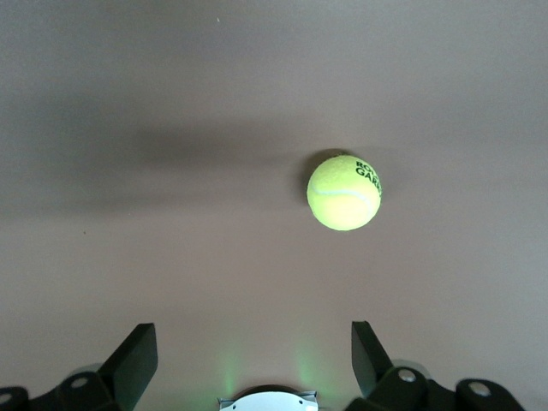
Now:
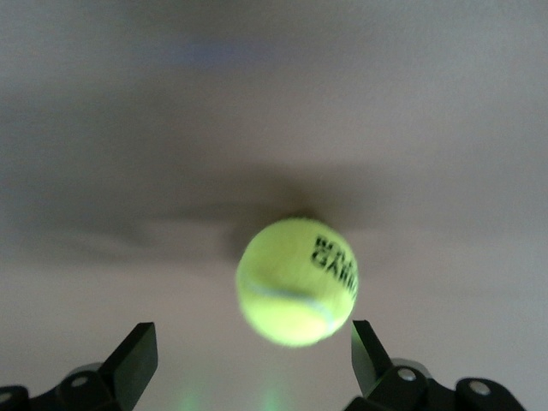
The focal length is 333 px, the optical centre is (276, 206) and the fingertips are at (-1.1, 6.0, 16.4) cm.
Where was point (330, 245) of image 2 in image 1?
[364, 165]
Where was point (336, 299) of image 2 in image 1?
[371, 194]
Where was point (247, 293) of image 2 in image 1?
[315, 195]
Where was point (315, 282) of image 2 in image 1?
[359, 184]
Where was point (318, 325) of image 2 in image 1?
[363, 210]
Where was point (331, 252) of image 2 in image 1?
[366, 168]
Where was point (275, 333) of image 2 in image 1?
[336, 219]
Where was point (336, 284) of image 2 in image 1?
[371, 184]
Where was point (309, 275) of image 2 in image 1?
[356, 179]
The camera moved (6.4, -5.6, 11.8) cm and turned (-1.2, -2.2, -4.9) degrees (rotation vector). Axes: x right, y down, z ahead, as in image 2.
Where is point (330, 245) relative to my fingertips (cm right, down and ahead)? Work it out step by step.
Match in image 1: (364, 165)
Lens distortion: small
With the camera's turn undone = (364, 165) rotated by (1.2, 2.2, 4.9) degrees = (382, 166)
Disparity in y = 166 - 245 = -79 px
Pixels from centre = 166 - 206 = -40 px
Depth = (focal length × move down - pixels from centre × move ahead) / disparity = (333 × (-5.6) - (-40) × 11.8) / (-79) = (-1864.8 - (-472)) / (-79) = -1392.8 / (-79) = 17.6 cm
Right of the camera = (x - centre x) × depth / focal length = (330 - 276) × 17.6 / 333 = 2.9 cm
Down from the camera = (y - centre y) × depth / focal length = (245 - 206) × 17.6 / 333 = 2.1 cm
Offset = (right, down, depth) - fingertips = (2.9, 2.1, 17.6) - (-1.1, 6.0, 16.4) = (4.0, -3.9, 1.2) cm
Between the fingers? no
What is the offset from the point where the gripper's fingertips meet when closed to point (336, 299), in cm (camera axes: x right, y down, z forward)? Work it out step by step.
Match in image 1: (371, 194)
Lens distortion: small
With the camera's turn undone = (371, 194) rotated by (1.2, 2.2, 4.9) degrees = (386, 196)
Disparity in y = 196 - 299 = -103 px
Pixels from centre = 196 - 206 = -10 px
Depth = (focal length × move down - pixels from centre × move ahead) / disparity = (333 × (-5.6) - (-10) × 11.8) / (-103) = (-1864.8 - (-118)) / (-103) = -1746.8 / (-103) = 17.0 cm
Right of the camera = (x - centre x) × depth / focal length = (336 - 276) × 17.0 / 333 = 3.1 cm
Down from the camera = (y - centre y) × depth / focal length = (299 - 206) × 17.0 / 333 = 4.7 cm
Offset = (right, down, depth) - fingertips = (3.1, 4.7, 17.0) - (-1.1, 6.0, 16.4) = (4.2, -1.3, 0.6) cm
Between the fingers? maybe
